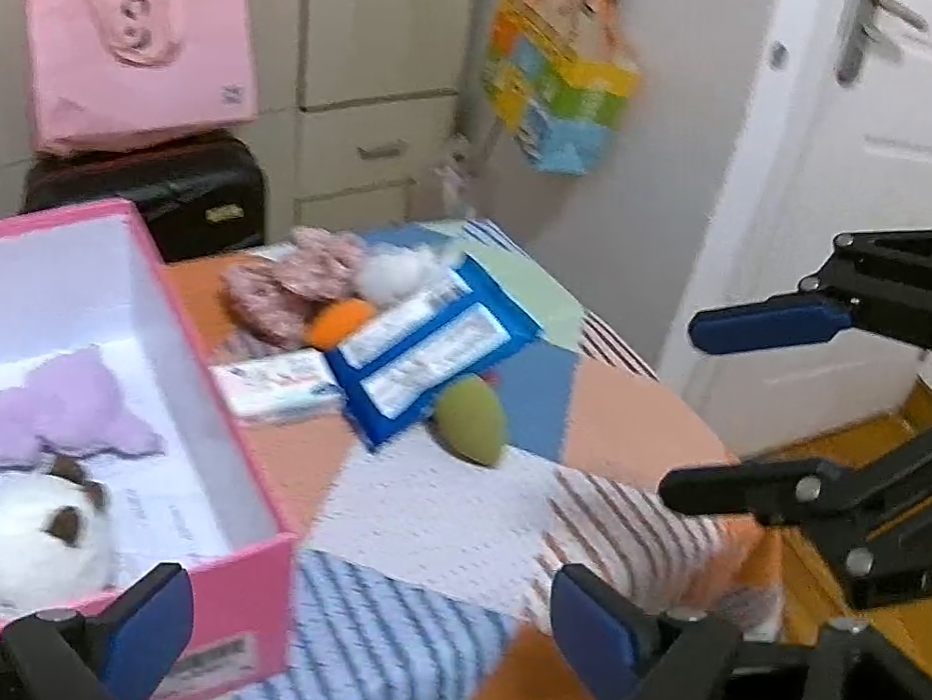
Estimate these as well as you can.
Which has the larger depth value, the green beauty sponge near (468, 419) or the white plush toy near (36, 545)?
[a] the white plush toy
[b] the green beauty sponge
Answer: [b] the green beauty sponge
What's the grasp width for the green beauty sponge near (468, 419)?
[a] 4.5 centimeters
[b] 8.3 centimeters
Answer: [a] 4.5 centimeters
How much distance separates the camera from the pink paper bag near (142, 53)?
[a] 92.6 centimeters
[b] 58.5 centimeters
Answer: [a] 92.6 centimeters
